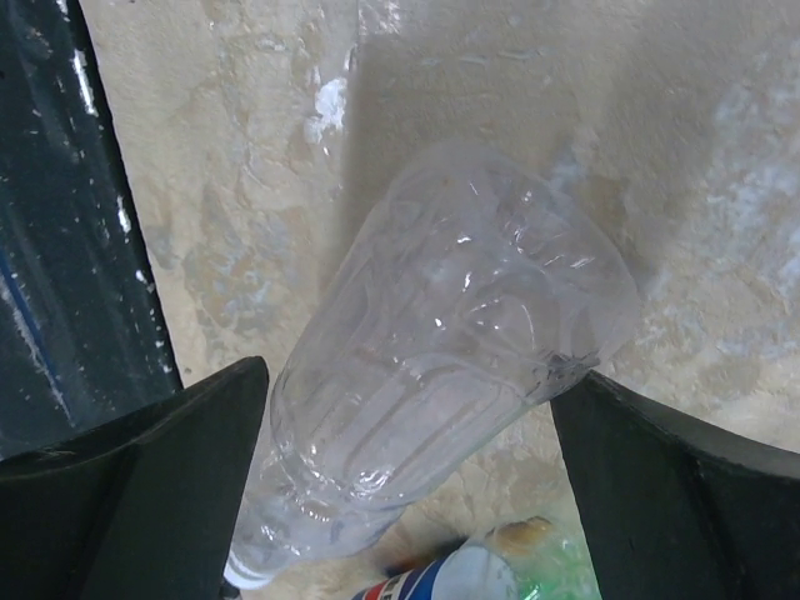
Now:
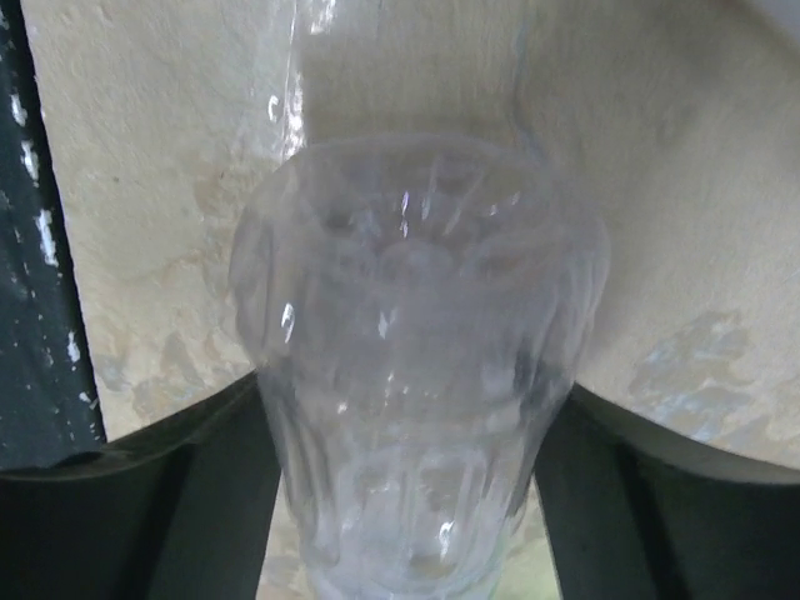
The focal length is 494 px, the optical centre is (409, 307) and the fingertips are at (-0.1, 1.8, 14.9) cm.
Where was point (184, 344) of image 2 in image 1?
[218, 196]
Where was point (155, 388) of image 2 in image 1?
[200, 258]
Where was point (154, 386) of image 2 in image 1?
[199, 256]
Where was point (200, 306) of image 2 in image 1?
[226, 143]
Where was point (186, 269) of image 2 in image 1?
[208, 98]
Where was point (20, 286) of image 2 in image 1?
[72, 149]
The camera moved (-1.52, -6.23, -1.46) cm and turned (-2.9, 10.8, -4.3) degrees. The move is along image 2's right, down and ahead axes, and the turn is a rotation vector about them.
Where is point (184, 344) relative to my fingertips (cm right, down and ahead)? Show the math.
In image 1: (218, 196)
Lens distortion: small
Corrected for the turn = (218, 196) rotated by (2.9, -10.8, 4.3) degrees = (109, 138)
Shift in y = 138 − 344 = -206 px
Pixels from centre = 138 − 307 = -169 px
Depth = (focal length × move down − pixels from centre × move ahead) ÷ shift = (494 × (-6.23) − (-169) × (-1.46)) ÷ (-206) = (-3077.62 − 246.74) ÷ (-206) = -3324.36 ÷ (-206) = 16.1 cm
Right of the camera = (x − centre x) × depth ÷ focal length = (184 − 409) × 16.1 ÷ 494 = -7.3 cm
Down from the camera = (y − centre y) × depth ÷ focal length = (344 − 307) × 16.1 ÷ 494 = 1.2 cm
From the fingertips = (right, down, depth) − fingertips = (-7.3, 1.2, 16.1) − (-0.1, 1.8, 14.9) = (-7.2, -0.6, 1.2) cm
Between the fingers? no
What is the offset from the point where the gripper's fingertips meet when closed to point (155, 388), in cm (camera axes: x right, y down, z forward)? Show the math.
In image 1: (200, 258)
Lens distortion: small
Corrected for the turn = (200, 258) rotated by (2.9, -10.8, 4.3) degrees = (83, 205)
Shift in y = 205 − 388 = -183 px
Pixels from centre = 205 − 307 = -102 px
Depth = (focal length × move down − pixels from centre × move ahead) ÷ shift = (494 × (-6.23) − (-102) × (-1.46)) ÷ (-183) = (-3077.62 − 148.92) ÷ (-183) = -3226.54 ÷ (-183) = 17.6 cm
Right of the camera = (x − centre x) × depth ÷ focal length = (155 − 409) × 17.6 ÷ 494 = -9.0 cm
Down from the camera = (y − centre y) × depth ÷ focal length = (388 − 307) × 17.6 ÷ 494 = 2.9 cm
From the fingertips = (right, down, depth) − fingertips = (-9.0, 2.9, 17.6) − (-0.1, 1.8, 14.9) = (-8.9, 1.1, 2.7) cm
Between the fingers? no
